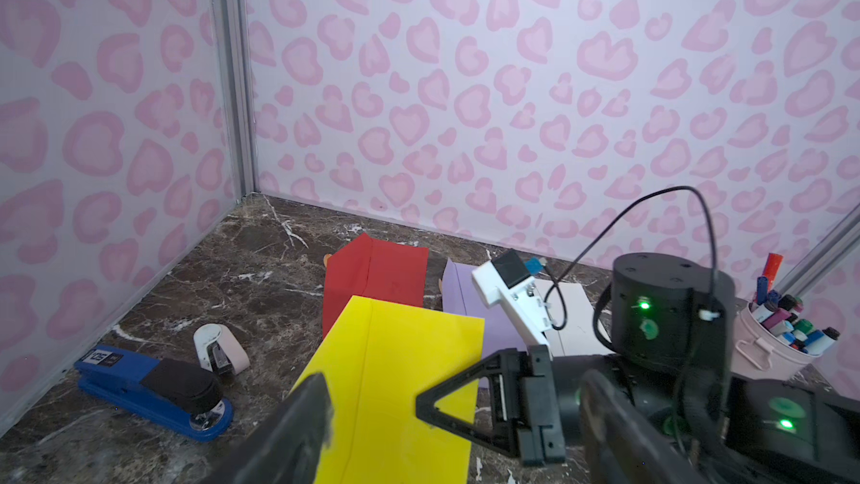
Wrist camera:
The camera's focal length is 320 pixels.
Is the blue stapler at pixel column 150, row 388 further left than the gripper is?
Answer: yes
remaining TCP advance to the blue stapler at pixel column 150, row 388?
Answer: about 12.8 centimetres
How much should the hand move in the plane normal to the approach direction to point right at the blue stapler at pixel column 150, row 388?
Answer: 27.1 centimetres to the left and 18.1 centimetres down
